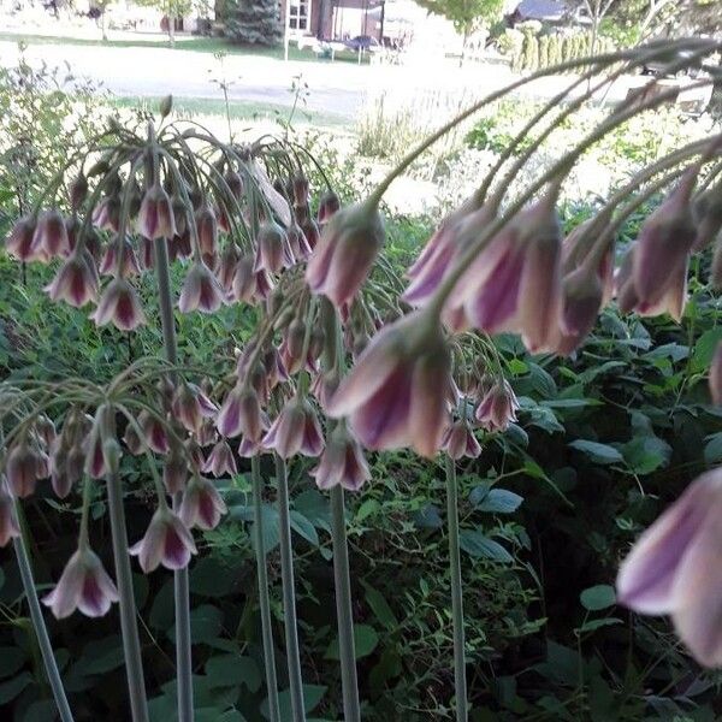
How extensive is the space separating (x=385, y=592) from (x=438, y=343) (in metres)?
1.28

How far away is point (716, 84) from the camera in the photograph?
0.34 m

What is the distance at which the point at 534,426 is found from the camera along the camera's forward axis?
1.82 m

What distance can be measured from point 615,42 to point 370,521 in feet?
30.7

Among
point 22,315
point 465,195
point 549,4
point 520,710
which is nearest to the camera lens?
point 520,710

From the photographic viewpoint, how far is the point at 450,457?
2.82 ft

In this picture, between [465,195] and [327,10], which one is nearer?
[465,195]

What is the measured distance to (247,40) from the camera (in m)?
11.6

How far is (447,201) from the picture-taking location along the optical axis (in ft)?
9.88

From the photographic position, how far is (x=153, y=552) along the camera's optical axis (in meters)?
0.71

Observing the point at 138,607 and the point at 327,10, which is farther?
the point at 327,10

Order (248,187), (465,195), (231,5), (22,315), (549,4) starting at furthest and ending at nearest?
1. (549,4)
2. (231,5)
3. (465,195)
4. (22,315)
5. (248,187)

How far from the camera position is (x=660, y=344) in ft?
7.14

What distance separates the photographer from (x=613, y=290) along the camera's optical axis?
0.41 meters

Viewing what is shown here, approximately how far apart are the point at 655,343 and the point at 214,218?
1.54 metres

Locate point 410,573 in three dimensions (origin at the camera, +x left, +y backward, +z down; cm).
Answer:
(-8, -153, 36)

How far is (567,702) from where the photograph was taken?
143cm

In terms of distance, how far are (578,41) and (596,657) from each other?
8580 mm

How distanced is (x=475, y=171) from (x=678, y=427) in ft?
6.07

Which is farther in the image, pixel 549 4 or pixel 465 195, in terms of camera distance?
pixel 549 4

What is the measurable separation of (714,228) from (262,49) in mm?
11942

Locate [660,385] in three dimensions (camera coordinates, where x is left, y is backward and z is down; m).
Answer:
(-0.63, -1.90, 0.05)

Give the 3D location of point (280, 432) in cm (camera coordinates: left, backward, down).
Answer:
(6, -70, 5)
